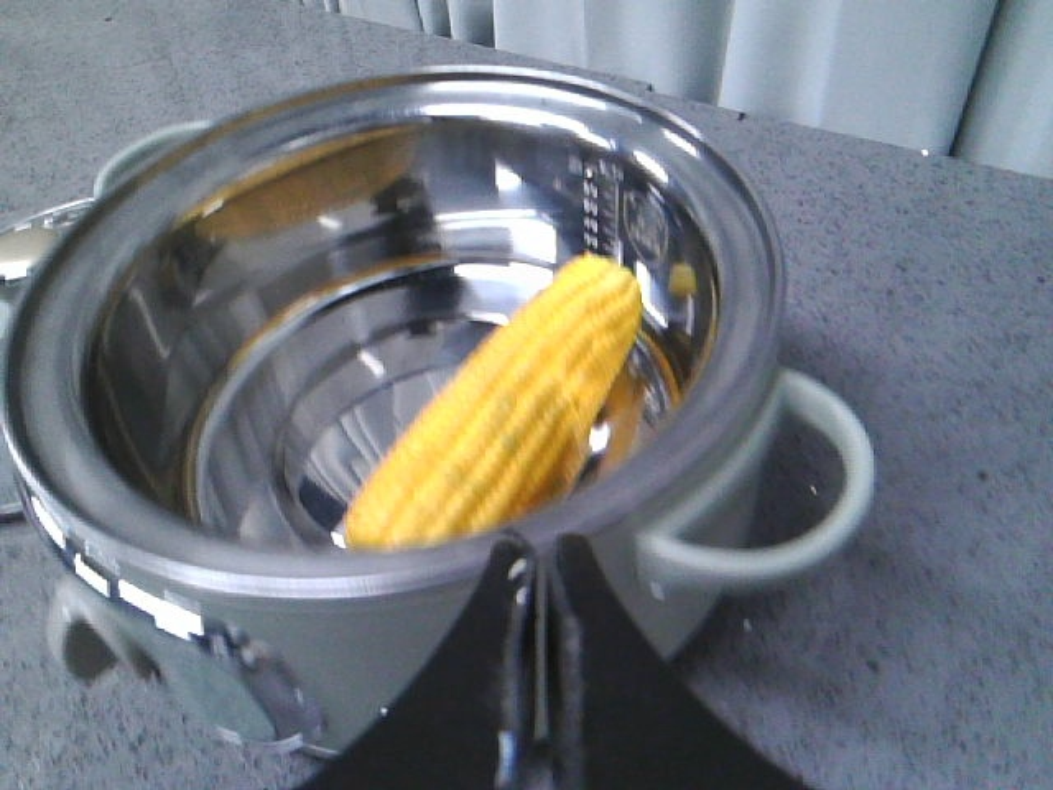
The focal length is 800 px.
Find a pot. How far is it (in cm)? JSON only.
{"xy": [224, 344], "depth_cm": 32.8}
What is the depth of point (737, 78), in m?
0.54
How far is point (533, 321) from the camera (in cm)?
29.2
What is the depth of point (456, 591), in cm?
18.0
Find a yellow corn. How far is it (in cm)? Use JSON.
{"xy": [499, 445], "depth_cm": 25.5}
